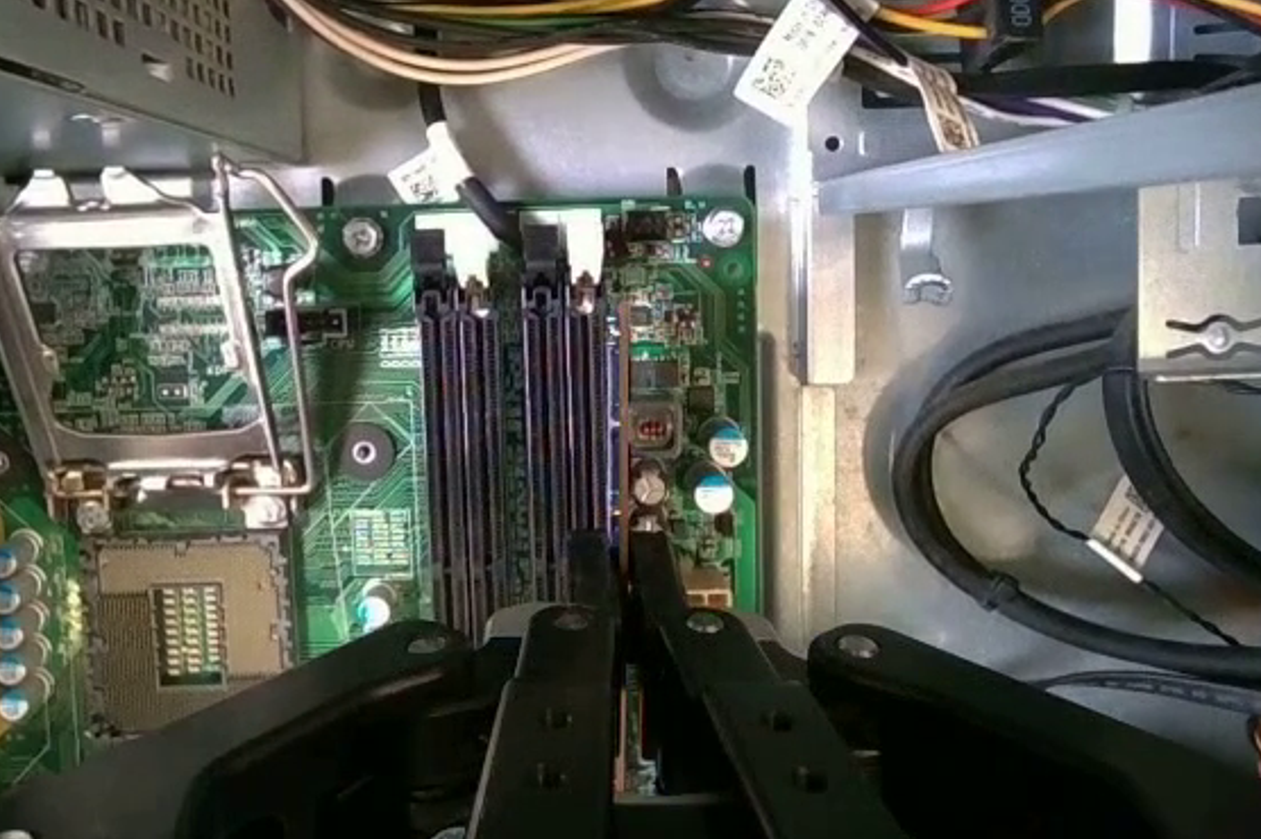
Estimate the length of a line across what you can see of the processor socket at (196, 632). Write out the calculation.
Real size ≈ 4.0 cm
Edge pixels: (96, 637), (288, 628)
Apparent size = √((288 - 96)² + (637 - 628)²) = 192 px
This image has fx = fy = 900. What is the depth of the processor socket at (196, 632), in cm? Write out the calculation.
Depth = focal length · real size / apparent size = 900 · 4.0 / 192 = 18.8 cm
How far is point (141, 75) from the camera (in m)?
0.113
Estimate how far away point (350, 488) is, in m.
0.184
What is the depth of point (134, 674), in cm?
18.5
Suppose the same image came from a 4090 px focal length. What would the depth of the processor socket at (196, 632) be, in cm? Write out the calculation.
Depth = focal length · real size / apparent size = 4090 · 4.0 / 192 = 85.2 cm
